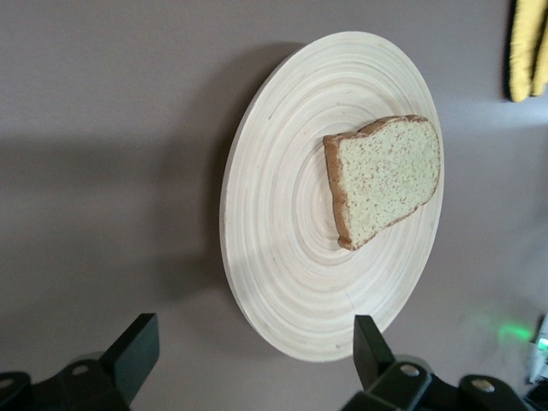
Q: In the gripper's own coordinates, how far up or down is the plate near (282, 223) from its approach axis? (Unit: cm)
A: up 3.8 cm
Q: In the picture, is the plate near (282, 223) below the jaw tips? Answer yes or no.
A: no
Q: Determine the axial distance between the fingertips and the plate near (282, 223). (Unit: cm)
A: 12.9 cm
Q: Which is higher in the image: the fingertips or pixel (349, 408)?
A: the fingertips
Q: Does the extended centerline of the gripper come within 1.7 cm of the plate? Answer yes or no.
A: no
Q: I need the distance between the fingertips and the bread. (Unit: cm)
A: 23.7 cm
